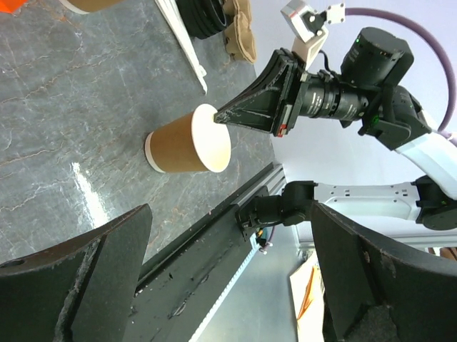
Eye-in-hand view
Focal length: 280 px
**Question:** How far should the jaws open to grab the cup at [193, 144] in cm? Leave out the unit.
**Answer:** 7.2

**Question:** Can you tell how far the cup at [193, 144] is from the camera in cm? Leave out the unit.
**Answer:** 32.5

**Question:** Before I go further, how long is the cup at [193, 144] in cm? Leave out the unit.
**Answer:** 11.5

